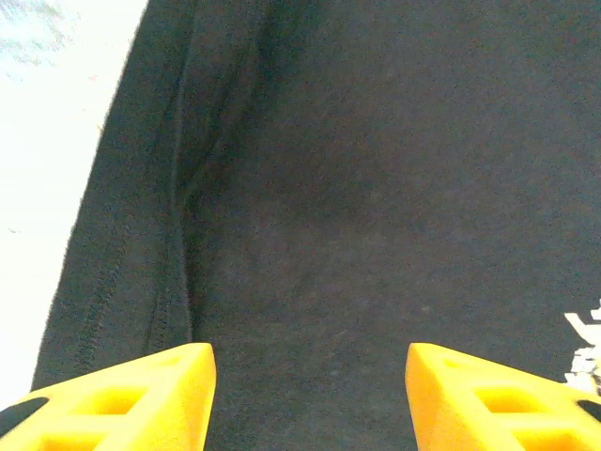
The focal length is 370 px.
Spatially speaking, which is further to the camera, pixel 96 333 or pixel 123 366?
pixel 96 333

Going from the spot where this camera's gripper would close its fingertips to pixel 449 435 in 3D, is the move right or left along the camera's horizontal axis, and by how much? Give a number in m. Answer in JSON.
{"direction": "right", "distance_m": 0.025}

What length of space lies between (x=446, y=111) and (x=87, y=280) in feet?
0.561

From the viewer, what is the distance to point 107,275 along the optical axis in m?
0.149

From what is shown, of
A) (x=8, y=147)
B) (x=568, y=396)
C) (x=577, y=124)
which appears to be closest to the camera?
(x=568, y=396)

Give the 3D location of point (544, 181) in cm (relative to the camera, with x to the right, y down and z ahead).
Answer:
(11.5, -2.1, 17.6)

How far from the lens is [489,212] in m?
0.174

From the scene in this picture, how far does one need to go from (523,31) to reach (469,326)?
5.51 inches

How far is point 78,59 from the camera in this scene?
0.477ft

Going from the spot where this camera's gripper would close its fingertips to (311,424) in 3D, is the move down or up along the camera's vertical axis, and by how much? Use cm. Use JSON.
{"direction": "down", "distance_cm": 5.7}

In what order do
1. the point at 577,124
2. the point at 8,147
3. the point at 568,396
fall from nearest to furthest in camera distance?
1. the point at 568,396
2. the point at 8,147
3. the point at 577,124

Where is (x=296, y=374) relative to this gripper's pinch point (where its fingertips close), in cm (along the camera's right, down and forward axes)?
(-0.5, 3.3, 7.5)

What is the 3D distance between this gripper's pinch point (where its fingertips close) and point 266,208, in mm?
82

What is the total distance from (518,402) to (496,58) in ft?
0.509

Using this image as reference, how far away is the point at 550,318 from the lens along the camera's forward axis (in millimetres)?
181

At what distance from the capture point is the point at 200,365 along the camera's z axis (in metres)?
0.083

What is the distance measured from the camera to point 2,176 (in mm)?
146

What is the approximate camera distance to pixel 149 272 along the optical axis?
0.499 feet

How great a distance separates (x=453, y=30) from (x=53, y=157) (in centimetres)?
17.9

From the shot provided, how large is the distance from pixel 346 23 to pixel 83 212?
137 mm

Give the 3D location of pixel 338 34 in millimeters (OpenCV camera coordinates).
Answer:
(14, -83, 158)

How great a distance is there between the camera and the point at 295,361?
0.167m

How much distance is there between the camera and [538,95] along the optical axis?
172mm

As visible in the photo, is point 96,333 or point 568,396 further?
point 96,333

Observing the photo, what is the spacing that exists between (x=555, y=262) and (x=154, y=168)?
0.630 feet

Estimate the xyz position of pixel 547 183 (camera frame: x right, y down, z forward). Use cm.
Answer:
(11.7, -2.0, 17.6)

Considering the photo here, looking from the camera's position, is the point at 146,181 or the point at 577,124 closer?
the point at 146,181
